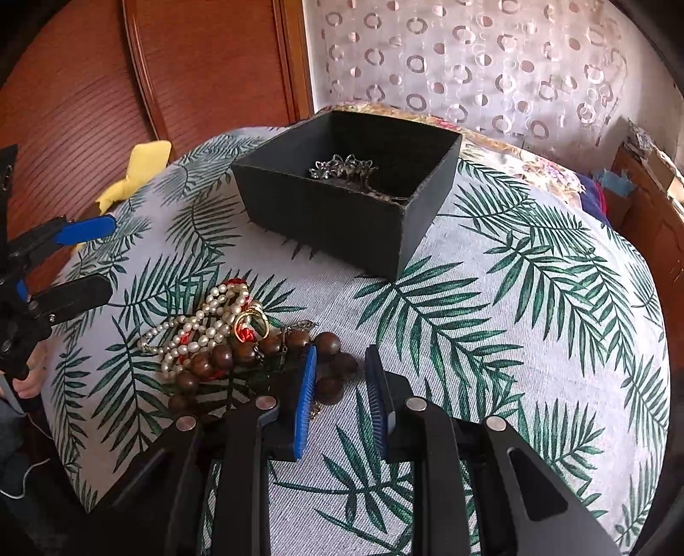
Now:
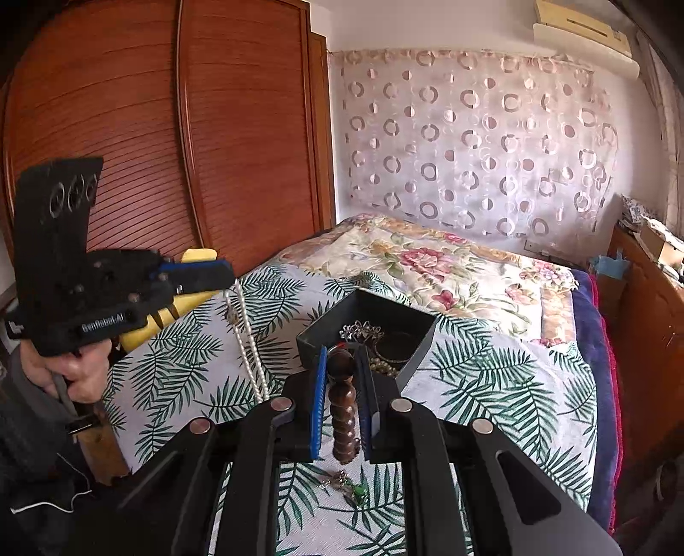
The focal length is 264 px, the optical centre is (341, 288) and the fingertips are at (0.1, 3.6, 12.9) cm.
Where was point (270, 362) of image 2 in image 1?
[206, 226]
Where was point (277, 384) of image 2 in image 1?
[211, 253]
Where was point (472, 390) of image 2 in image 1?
[527, 251]
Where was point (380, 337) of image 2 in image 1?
[373, 171]
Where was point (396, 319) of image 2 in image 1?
[396, 148]
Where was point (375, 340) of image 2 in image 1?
[364, 176]
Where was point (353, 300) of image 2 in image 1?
[325, 123]
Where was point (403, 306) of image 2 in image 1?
[405, 122]
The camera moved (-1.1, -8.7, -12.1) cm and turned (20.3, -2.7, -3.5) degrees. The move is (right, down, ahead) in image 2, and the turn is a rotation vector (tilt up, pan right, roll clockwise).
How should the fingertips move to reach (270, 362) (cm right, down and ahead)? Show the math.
Same point in image 1: (206, 226)
Lens distortion: too large to triangulate
Depth ≈ 34.2 cm
Right of the camera ≈ -9.7 cm
Down from the camera ≈ 10.2 cm
Offset = (right, down, depth) - fingertips = (-9.7, 10.2, 34.2) - (0.1, 3.6, 12.9) = (-9.8, 6.6, 21.3) cm
Between the fingers? no
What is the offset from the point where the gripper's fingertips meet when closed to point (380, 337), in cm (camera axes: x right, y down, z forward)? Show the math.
Same point in image 1: (373, 171)
Lens distortion: too large to triangulate
Depth ≈ 35.6 cm
Right of the camera ≈ 5.4 cm
Down from the camera ≈ 6.7 cm
Offset = (right, down, depth) - fingertips = (5.4, 6.7, 35.6) - (0.1, 3.6, 12.9) = (5.3, 3.1, 22.7) cm
Between the fingers? no
